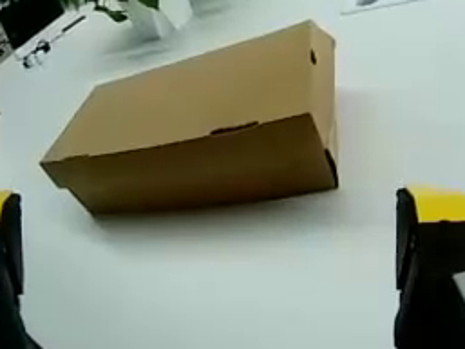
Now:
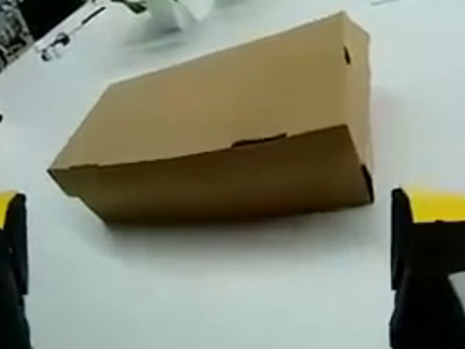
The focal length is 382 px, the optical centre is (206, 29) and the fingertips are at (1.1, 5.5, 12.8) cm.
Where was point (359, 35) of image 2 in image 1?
[325, 40]
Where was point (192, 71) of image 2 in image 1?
[173, 73]
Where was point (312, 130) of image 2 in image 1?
[280, 118]
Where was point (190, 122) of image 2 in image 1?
[173, 115]
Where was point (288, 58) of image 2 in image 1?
[261, 60]
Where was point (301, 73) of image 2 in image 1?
[271, 72]
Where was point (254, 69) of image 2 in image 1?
[230, 70]
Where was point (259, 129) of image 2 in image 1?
[234, 120]
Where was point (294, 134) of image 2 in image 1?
[264, 122]
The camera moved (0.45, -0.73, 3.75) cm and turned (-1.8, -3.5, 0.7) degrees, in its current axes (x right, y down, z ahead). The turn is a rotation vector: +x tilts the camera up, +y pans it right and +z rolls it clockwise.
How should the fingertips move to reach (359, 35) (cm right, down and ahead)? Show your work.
Match in image 1: (325, 40)
Lens distortion: small
Corrected for the turn = (325, 40) rotated by (1.8, 3.5, -0.7) degrees = (351, 26)
Shift in y = 26 - 35 = -9 px, too small to triangulate
Estimated depth ~ 32.0 cm
Right of the camera ~ 13.6 cm
Down from the camera ~ 0.5 cm
Offset = (right, down, depth) - fingertips = (13.6, 0.5, 32.0) - (1.1, 5.5, 12.8) = (12.5, -5.0, 19.2) cm
Would the fingertips close on that exact spot? no
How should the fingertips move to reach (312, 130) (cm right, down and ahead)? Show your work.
Match in image 1: (280, 118)
Lens distortion: too large to triangulate
Estimated depth ~ 22.1 cm
Right of the camera ~ 6.5 cm
Down from the camera ~ 6.2 cm
Offset = (right, down, depth) - fingertips = (6.5, 6.2, 22.1) - (1.1, 5.5, 12.8) = (5.4, 0.7, 9.3) cm
Would the fingertips close on that exact spot? no
